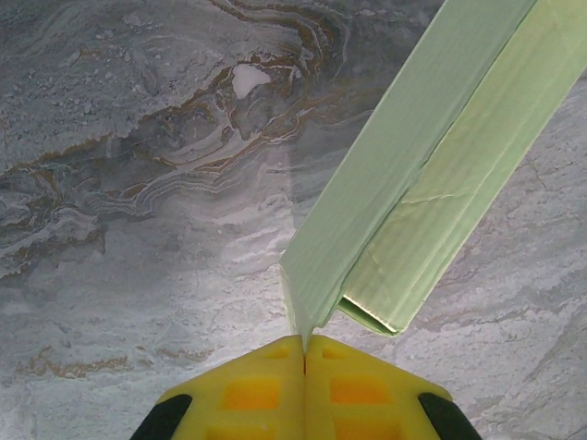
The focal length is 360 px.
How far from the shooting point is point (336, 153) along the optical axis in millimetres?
210

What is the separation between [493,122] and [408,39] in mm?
126

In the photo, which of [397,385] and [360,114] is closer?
[397,385]

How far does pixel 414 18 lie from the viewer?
7.97 inches

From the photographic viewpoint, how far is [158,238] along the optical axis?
0.219 meters

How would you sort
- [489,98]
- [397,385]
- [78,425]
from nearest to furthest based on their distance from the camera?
[397,385], [489,98], [78,425]

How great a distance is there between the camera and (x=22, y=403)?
0.231 m

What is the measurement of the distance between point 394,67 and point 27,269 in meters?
0.253

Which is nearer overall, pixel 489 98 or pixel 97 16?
pixel 489 98

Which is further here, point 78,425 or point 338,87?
point 78,425

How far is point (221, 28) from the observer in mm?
208

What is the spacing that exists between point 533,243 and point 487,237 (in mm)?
27

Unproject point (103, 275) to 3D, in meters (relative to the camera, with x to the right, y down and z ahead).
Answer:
(-0.117, 0.034, 0.222)

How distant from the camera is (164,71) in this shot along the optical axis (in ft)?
0.694

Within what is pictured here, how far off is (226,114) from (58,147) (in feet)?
0.342

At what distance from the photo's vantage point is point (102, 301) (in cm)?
22.3

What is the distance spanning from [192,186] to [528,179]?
19.5cm

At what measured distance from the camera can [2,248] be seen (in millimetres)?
224

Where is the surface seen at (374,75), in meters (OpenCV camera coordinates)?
(0.046, -0.082, 0.206)

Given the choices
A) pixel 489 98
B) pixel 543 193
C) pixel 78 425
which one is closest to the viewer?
pixel 489 98

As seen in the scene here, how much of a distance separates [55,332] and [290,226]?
0.534 feet

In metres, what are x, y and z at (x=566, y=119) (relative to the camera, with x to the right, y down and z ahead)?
(0.155, -0.057, 0.202)

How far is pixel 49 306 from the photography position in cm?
22.5
